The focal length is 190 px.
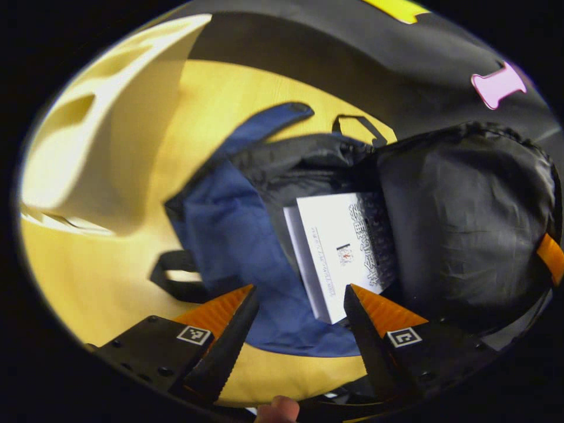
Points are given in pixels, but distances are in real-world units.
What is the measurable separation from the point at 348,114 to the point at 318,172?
0.285m

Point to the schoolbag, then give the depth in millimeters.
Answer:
(232, 235), 188 millimeters

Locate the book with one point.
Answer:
(337,247)

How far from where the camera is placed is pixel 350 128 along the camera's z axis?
0.362 m

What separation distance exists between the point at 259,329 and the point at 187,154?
26.0 cm

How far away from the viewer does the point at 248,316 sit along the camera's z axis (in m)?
0.111

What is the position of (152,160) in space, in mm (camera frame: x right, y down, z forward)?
(-176, -77, 196)

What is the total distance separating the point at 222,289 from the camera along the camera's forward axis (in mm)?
170

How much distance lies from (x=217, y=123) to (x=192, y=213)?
16.6 centimetres

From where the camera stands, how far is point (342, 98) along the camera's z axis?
0.391 meters

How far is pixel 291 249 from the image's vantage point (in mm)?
213

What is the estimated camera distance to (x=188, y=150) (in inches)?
8.66

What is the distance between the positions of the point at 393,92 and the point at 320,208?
424mm

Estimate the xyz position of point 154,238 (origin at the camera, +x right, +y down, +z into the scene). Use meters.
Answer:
(-0.150, 0.034, 0.177)

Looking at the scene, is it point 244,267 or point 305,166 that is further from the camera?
point 305,166

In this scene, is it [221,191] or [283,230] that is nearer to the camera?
[221,191]

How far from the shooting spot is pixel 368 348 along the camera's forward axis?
0.066m

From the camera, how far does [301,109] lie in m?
0.294

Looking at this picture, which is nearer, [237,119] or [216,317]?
[216,317]
